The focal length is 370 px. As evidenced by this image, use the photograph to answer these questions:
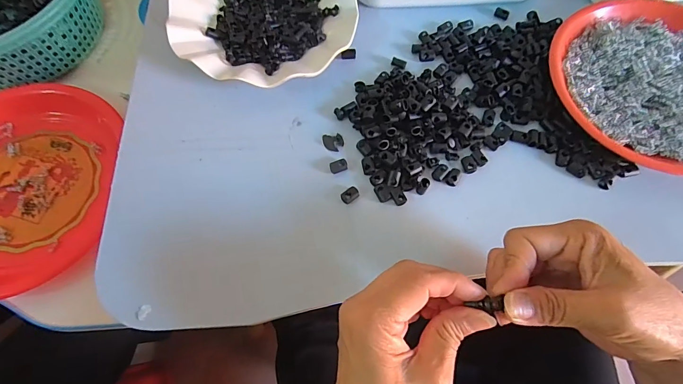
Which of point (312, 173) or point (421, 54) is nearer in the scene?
point (312, 173)

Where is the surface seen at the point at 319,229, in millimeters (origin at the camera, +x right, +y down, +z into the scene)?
(-18, 32, 310)

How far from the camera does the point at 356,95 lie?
354 millimetres

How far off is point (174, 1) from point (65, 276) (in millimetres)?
294

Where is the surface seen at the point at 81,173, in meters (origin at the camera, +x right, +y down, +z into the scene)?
(-0.277, -0.019, 0.390)

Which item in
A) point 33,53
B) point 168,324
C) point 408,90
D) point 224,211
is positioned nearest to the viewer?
point 168,324

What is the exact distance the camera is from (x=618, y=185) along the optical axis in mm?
699

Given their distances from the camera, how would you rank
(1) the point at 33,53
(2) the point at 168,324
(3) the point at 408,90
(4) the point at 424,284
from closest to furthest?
(4) the point at 424,284, (2) the point at 168,324, (3) the point at 408,90, (1) the point at 33,53

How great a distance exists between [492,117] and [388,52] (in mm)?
124

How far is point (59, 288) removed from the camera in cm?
35.9

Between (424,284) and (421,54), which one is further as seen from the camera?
(421,54)

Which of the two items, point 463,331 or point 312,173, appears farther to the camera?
point 312,173

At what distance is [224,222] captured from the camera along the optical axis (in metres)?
0.306

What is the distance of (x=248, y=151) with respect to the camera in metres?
0.331

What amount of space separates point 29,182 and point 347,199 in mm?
339

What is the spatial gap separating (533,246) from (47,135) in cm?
49.1

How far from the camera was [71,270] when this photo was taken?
36.5cm

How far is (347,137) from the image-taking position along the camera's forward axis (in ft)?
1.112

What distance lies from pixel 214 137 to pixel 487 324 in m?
0.267

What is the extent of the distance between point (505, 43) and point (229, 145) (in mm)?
291

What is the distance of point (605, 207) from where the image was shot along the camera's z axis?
72.6 centimetres

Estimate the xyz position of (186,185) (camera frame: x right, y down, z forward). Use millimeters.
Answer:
(-133, -5, 313)

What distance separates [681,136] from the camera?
0.327 meters
